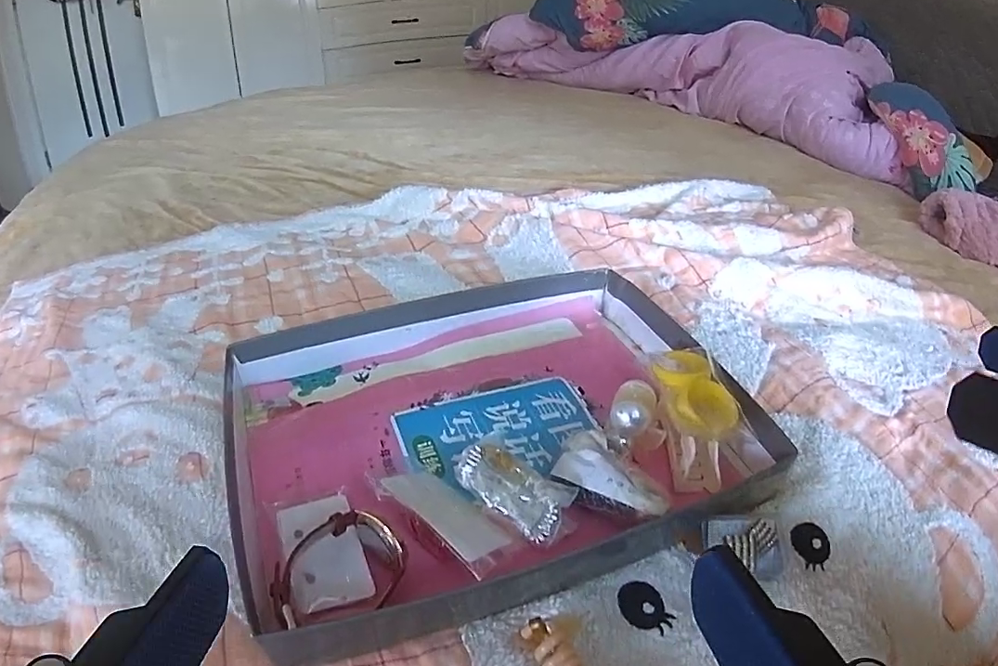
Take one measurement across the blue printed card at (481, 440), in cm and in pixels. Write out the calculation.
True span ≈ 12.2 cm
Endpoints: (405, 456), (592, 417)
Apparent span = √((592 - 405)² + (456 - 417)²) = 191 px
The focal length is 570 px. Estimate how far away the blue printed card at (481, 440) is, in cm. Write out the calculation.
Distance from the camera = focal length · true span / apparent span = 570 · 12.2 / 191 = 36.4 cm
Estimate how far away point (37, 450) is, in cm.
34.5
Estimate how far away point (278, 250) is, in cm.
56.4
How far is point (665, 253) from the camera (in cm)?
50.8
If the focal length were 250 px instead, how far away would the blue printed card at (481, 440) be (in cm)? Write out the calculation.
Distance from the camera = focal length · true span / apparent span = 250 · 12.2 / 191 = 16.0 cm
